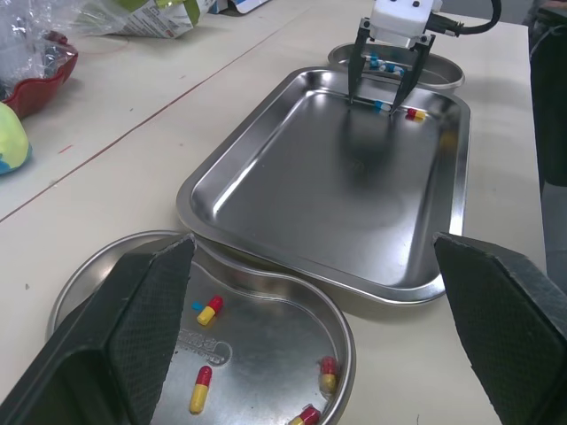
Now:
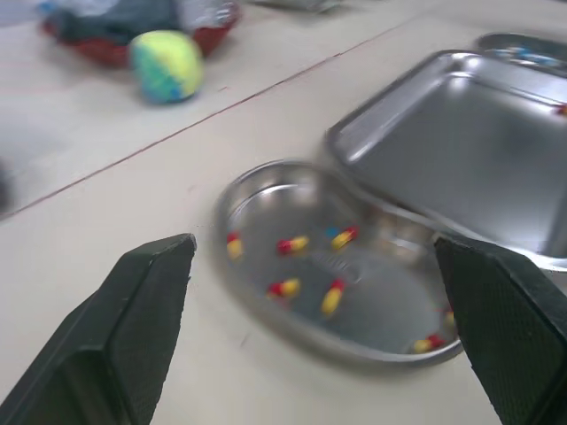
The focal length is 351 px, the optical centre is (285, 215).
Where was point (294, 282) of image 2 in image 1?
hidden
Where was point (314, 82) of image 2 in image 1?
[171, 123]
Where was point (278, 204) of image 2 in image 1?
hidden
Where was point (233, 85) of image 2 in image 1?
[78, 141]
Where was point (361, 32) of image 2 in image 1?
[219, 56]
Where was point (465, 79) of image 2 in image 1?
[324, 95]
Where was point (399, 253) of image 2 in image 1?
[269, 315]
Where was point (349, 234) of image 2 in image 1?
[214, 305]
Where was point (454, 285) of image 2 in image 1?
on the gripper
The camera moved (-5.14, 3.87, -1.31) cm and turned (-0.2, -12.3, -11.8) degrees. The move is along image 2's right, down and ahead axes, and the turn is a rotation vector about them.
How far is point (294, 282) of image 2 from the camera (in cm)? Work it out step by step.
Same point in image 1: hidden, so can't triangulate
Estimated depth ≈ 21.8 cm
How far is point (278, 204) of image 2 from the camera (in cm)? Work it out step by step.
Same point in image 1: hidden, so can't triangulate
Estimated depth ≈ 26.4 cm
